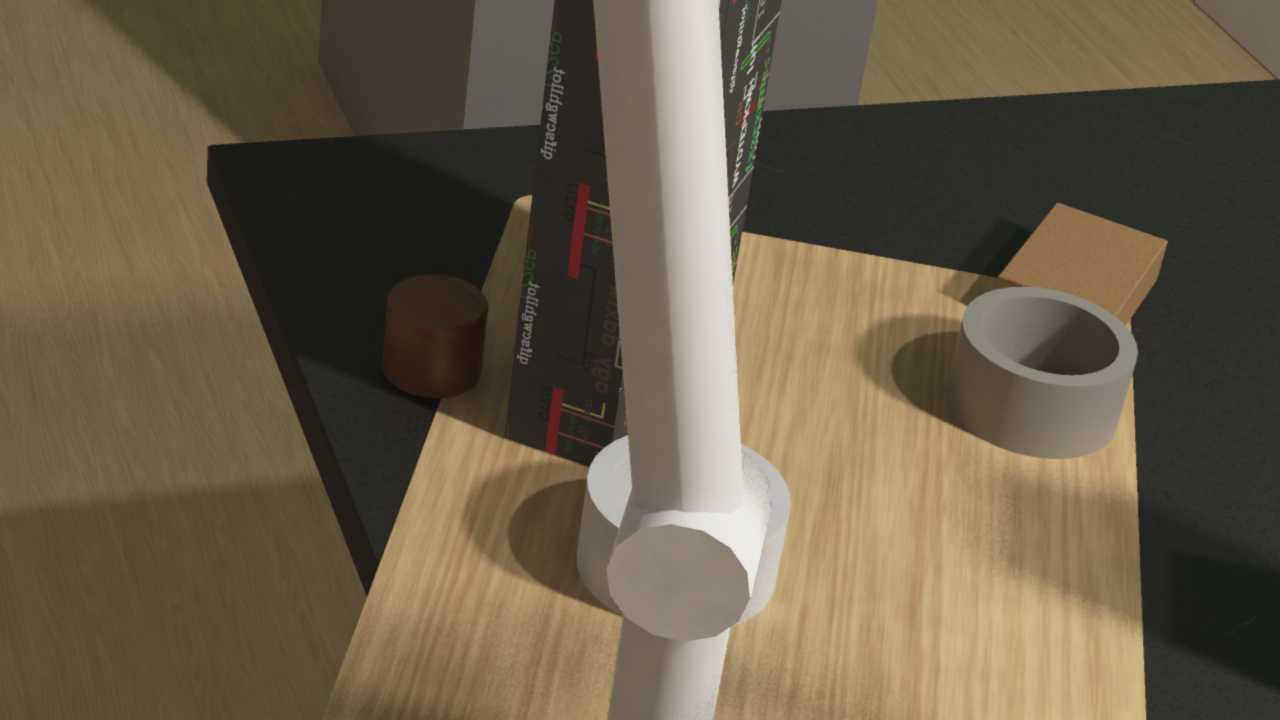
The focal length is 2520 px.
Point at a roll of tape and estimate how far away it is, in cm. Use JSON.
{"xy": [1036, 398], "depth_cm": 133.3}
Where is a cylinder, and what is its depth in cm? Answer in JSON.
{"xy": [434, 336], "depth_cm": 130.6}
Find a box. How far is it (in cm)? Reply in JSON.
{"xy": [1088, 260], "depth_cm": 147.5}
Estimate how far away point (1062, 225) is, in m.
1.505
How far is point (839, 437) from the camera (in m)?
1.346
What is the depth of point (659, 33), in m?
0.819
